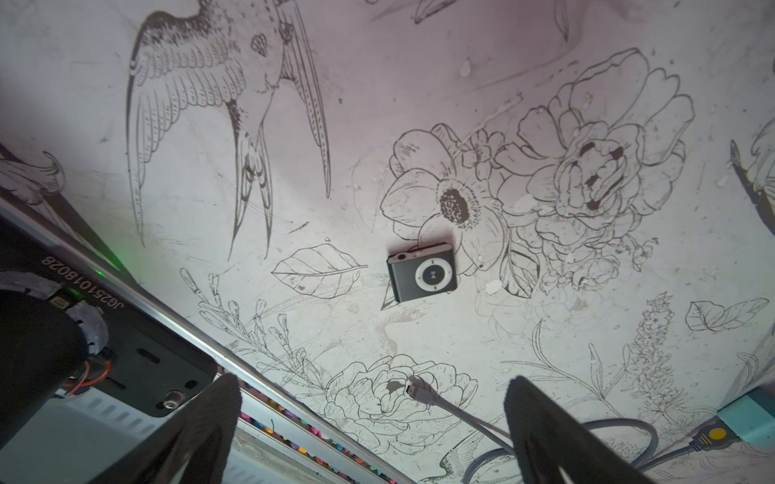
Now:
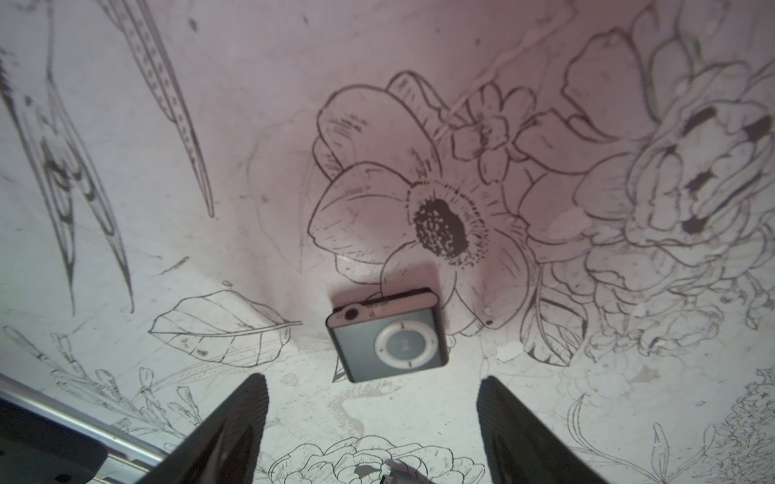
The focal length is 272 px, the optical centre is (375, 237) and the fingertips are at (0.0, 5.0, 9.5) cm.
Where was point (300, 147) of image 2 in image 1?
[383, 160]
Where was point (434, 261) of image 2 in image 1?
[449, 226]
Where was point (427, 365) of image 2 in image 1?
[445, 288]
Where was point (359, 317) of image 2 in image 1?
[407, 258]
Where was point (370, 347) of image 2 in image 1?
[412, 276]
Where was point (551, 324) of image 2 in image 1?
[518, 267]
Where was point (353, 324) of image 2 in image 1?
[404, 261]
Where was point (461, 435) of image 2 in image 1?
[462, 354]
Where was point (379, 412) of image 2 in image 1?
[408, 334]
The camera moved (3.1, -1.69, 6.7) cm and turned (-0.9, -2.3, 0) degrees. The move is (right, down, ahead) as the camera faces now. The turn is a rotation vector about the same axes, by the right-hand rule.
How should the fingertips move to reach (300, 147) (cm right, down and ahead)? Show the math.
In image 1: (383, 160)
Lens distortion: small
Without the rotation = (383, 160) rotated by (0.9, 2.3, 0) degrees = (394, 155)
Parallax in x = 394 - 300 = 94 px
Pixels from centre = 394 - 375 = 19 px
Depth = (focal length × move right - pixels from centre × move ahead) / parallax = (272 × 3.1 - 19 × 6.7) / 94 = (843.2 - 127.3) / 94 = 715.9 / 94 = 7.6 cm
Right of the camera ≈ -2.1 cm
Down from the camera ≈ -2.3 cm
Offset = (right, down, depth) - fingertips = (-2.1, -2.3, 7.6) - (0.0, 5.0, 9.5) = (-2.1, -7.3, -1.9) cm
Between the fingers? no
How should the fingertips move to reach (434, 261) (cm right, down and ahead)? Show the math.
In image 1: (449, 226)
Lens distortion: small
Without the rotation = (449, 226) rotated by (0.9, 2.3, 0) degrees = (461, 222)
Parallax in y = 222 - 261 = -39 px
Pixels from centre = 222 - 237 = -15 px
Depth = (focal length × move down - pixels from centre × move ahead) / parallax = (272 × (-1.69) - (-15) × 6.7) / (-39) = (-459.68 - (-100.5)) / (-39) = -359.18 / (-39) = 9.2 cm
Right of the camera = (x - centre x) × depth / focal length = (434 - 375) × 9.2 / 272 = 2.0 cm
Down from the camera = (y - centre y) × depth / focal length = (261 - 237) × 9.2 / 272 = 0.8 cm
Offset = (right, down, depth) - fingertips = (2.0, 0.8, 9.2) - (0.0, 5.0, 9.5) = (2.0, -4.2, -0.3) cm
Between the fingers? no
